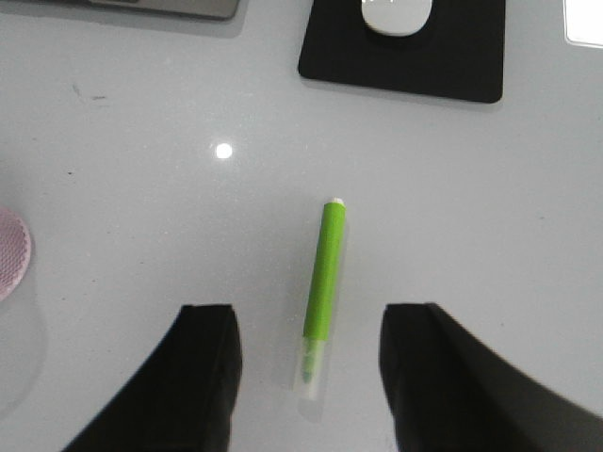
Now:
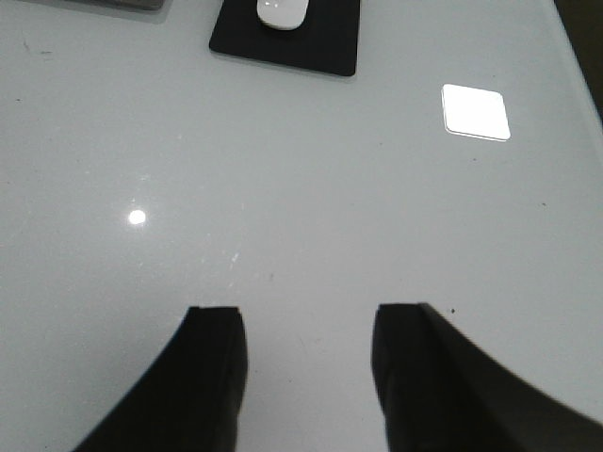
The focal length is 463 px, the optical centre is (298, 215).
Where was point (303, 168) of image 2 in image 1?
[429, 262]
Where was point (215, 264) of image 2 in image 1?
[314, 419]
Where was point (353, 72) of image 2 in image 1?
[498, 98]
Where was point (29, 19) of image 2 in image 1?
[76, 46]
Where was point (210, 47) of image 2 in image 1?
[300, 71]
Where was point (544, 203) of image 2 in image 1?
out of view
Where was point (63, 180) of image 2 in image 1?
[127, 291]
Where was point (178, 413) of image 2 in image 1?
on the gripper
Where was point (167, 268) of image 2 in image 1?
[254, 426]
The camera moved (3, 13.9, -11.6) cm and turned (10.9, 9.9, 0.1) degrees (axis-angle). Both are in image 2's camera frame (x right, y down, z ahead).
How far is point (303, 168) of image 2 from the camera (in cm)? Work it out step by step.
In image 1: (429, 262)
Lens distortion: small
Without the rotation = (429, 262) rotated by (-10.9, -9.9, -0.1) degrees = (349, 351)
Disparity in y = 351 - 168 = 183 px
Pixels from centre = 351 - 215 = 136 px
Depth = (focal length * move down - pixels from centre * move ahead) / disparity = (463 * 13.9 - 136 * (-11.6)) / 183 = (6435.7 - (-1577.6)) / 183 = 8013.3 / 183 = 43.8 cm
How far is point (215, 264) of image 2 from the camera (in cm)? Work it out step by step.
In image 1: (314, 419)
Lens distortion: small
Without the rotation = (314, 419) rotated by (-10.9, -9.9, -0.1) degrees = (231, 538)
Disparity in y = 538 - 264 = 274 px
Pixels from centre = 538 - 215 = 323 px
Depth = (focal length * move down - pixels from centre * move ahead) / disparity = (463 * 13.9 - 323 * (-11.6)) / 274 = (6435.7 - (-3746.8)) / 274 = 10182.5 / 274 = 37.2 cm
